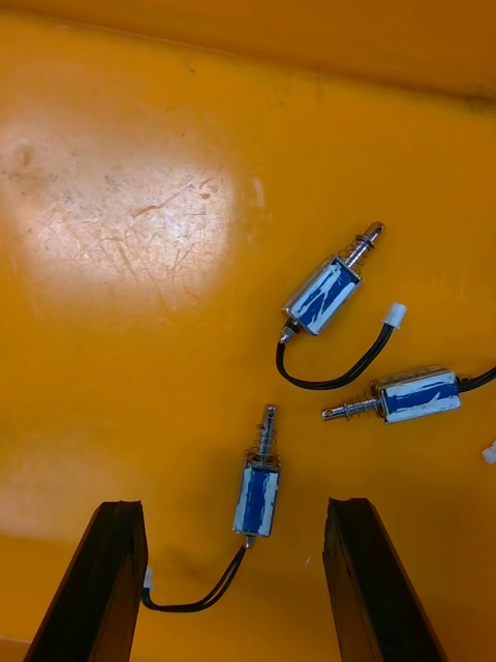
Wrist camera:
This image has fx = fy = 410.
I'm wondering how far the surface at (165, 372) is from the surface at (250, 509). Tell me briefly. Answer: Around 6.5 centimetres, point to point.
Work out how far the surface at (43, 203) is from the surface at (330, 30). Tell me briefly. Answer: That's roughly 12.6 centimetres.
Say the depth of the surface at (272, 56). Tell me briefly. Answer: Approximately 15.8 centimetres.
I want the one farther from the camera, the surface at (330, 30) or the surface at (250, 509). Tell me briefly. Answer: Looks like the surface at (250, 509).
Not the pixel distance, the real one: how far is the surface at (312, 500) from the surface at (63, 313)? Tell me briefly. Answer: Straight line: 13.4 centimetres.
What's the distance from my viewpoint to the surface at (63, 313)? Tell me briefly. Answer: 17.0 centimetres, roughly.
Say the depth of the surface at (165, 372). Tell me briefly. Answer: Approximately 17.2 centimetres.
So how far away from us is the surface at (312, 500) in this picture? Tell me briefly. Answer: It's roughly 17.7 centimetres from the lens.
